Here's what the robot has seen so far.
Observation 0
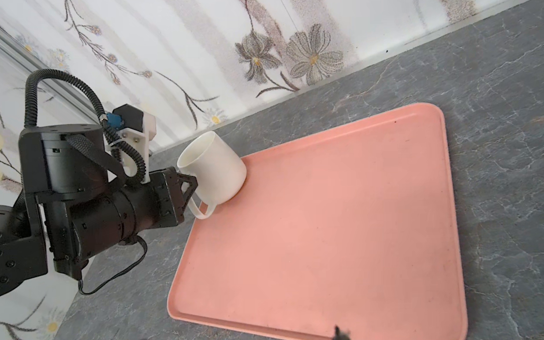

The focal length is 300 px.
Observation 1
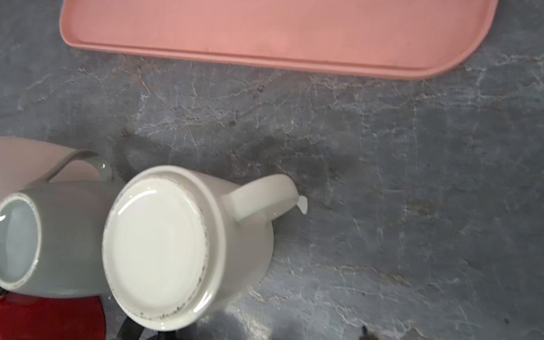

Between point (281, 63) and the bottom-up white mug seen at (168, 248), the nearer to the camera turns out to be the bottom-up white mug seen at (168, 248).
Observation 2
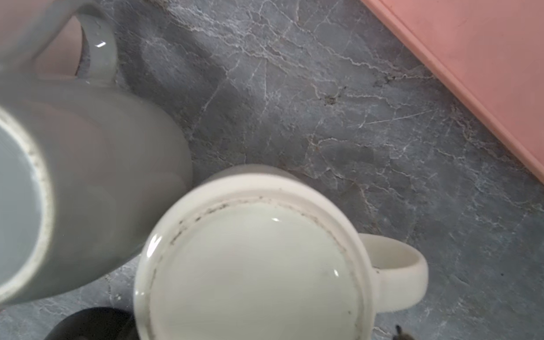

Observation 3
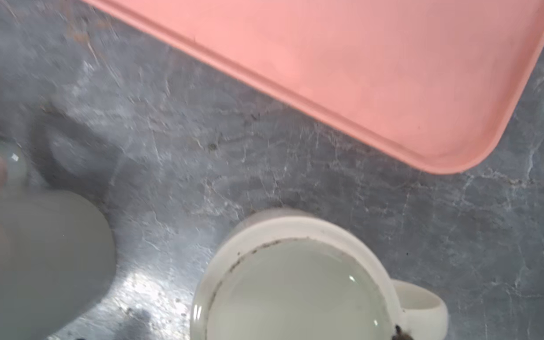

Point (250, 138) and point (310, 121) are 40 mm apart.
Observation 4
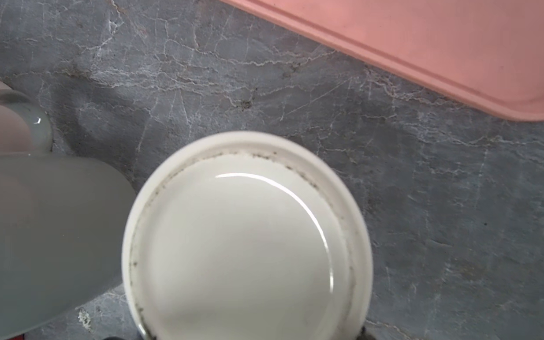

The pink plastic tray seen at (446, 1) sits 168 mm from the camera.
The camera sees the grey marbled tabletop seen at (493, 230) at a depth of 164 mm.
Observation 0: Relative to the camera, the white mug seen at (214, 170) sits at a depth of 461 mm.
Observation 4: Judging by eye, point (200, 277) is 86 mm from the camera.
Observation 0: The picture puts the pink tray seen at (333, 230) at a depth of 360 mm.
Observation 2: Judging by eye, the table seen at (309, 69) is 171 mm from the camera.
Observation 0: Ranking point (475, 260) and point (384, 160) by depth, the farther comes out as point (384, 160).
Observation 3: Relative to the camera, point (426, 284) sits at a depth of 194 mm.
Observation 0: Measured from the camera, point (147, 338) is 436 mm away.
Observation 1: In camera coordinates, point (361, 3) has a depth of 219 mm.
